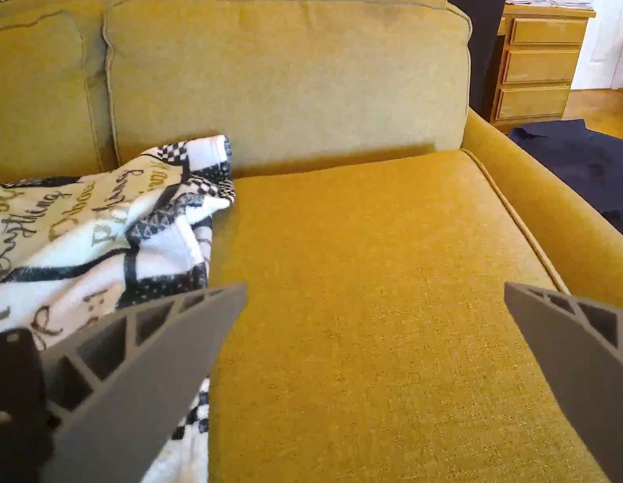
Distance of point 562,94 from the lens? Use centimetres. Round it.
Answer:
182 centimetres
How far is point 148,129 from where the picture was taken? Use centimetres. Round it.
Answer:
62 centimetres
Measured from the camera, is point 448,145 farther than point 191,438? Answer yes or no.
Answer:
Yes
